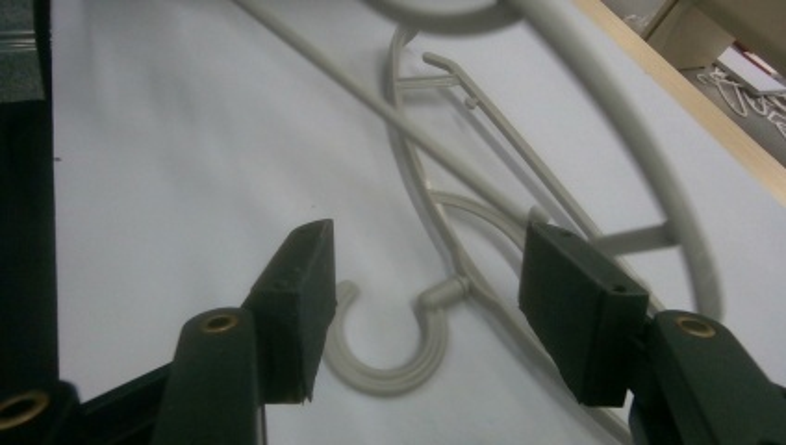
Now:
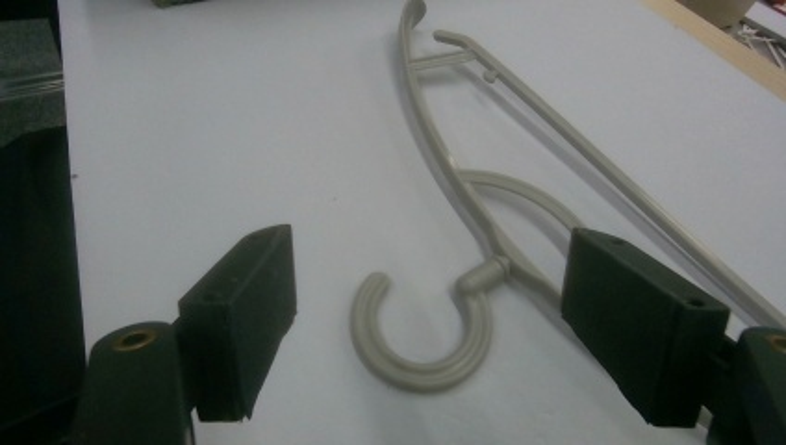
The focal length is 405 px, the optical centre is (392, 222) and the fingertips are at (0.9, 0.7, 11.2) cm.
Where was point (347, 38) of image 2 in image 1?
[340, 48]
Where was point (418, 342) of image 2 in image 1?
[379, 350]
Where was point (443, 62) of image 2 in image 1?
[430, 84]
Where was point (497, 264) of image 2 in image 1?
[458, 283]
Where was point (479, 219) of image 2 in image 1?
[446, 239]
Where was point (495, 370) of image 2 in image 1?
[446, 378]
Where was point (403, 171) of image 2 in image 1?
[380, 186]
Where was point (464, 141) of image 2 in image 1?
[440, 163]
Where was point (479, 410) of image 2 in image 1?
[428, 415]
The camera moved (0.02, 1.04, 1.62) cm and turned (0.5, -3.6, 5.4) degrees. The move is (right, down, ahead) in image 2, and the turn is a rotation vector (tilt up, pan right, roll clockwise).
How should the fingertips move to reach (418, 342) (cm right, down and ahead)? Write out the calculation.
Match in image 1: (379, 350)
Lens distortion: small
Corrected for the turn = (379, 350) rotated by (-0.5, 3.6, -5.4) degrees = (417, 353)
Parallax in y = 353 - 342 = 11 px
Pixels from centre = 353 - 222 = 131 px
Depth = (focal length * move down - pixels from centre * move ahead) / parallax = (405 * 1.04 - 131 * 1.62) / 11 = (421.2 - 212.22) / 11 = 208.98 / 11 = 19.0 cm
Right of the camera = (x - centre x) * depth / focal length = (418 - 392) * 19.0 / 405 = 1.2 cm
Down from the camera = (y - centre y) * depth / focal length = (342 - 222) * 19.0 / 405 = 5.6 cm
Offset = (right, down, depth) - fingertips = (1.2, 5.6, 19.0) - (0.9, 0.7, 11.2) = (0.3, 4.9, 7.8) cm
Between the fingers? no
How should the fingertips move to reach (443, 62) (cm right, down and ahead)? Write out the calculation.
Match in image 1: (430, 84)
Lens distortion: small
Corrected for the turn = (430, 84) rotated by (-0.5, 3.6, -5.4) degrees = (443, 83)
Parallax in y = 83 - 62 = 21 px
Pixels from centre = 83 - 222 = -139 px
Depth = (focal length * move down - pixels from centre * move ahead) / parallax = (405 * 1.04 - (-139) * 1.62) / 21 = (421.2 - (-225.18)) / 21 = 646.38 / 21 = 30.8 cm
Right of the camera: about 4.0 cm
Down from the camera: about -12.3 cm
Offset = (right, down, depth) - fingertips = (4.0, -12.3, 30.8) - (0.9, 0.7, 11.2) = (3.1, -13.0, 19.6) cm
Between the fingers? no
